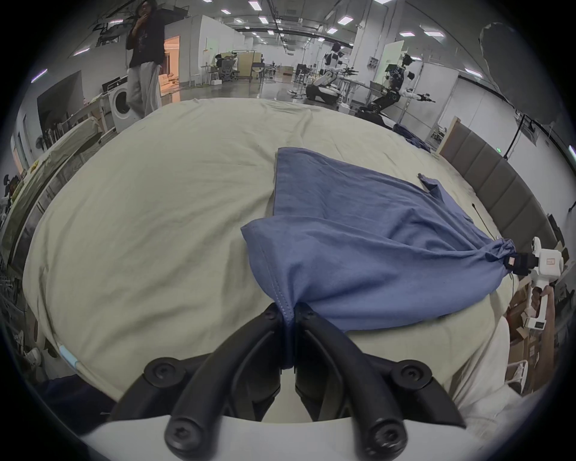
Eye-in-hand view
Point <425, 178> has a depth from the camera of 16.5 in.
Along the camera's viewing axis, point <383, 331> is 5.9 in out.
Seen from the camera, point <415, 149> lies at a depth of 28.0 in.
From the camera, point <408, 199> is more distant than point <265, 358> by 9.2 in.
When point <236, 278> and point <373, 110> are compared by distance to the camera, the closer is point <236, 278>.
